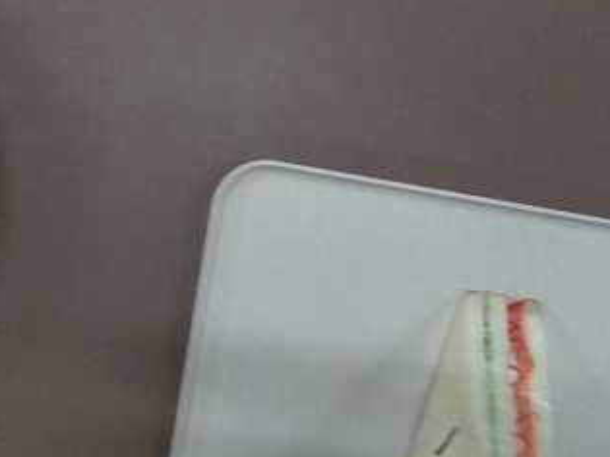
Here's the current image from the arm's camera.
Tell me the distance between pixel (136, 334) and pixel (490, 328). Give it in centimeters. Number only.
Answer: 23.0
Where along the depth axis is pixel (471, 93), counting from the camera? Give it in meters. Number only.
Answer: 0.485
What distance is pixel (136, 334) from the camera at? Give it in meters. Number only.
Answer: 0.482
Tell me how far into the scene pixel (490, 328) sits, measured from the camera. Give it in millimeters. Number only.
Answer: 492
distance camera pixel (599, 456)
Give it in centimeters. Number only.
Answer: 50.3
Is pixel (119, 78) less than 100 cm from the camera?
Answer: Yep
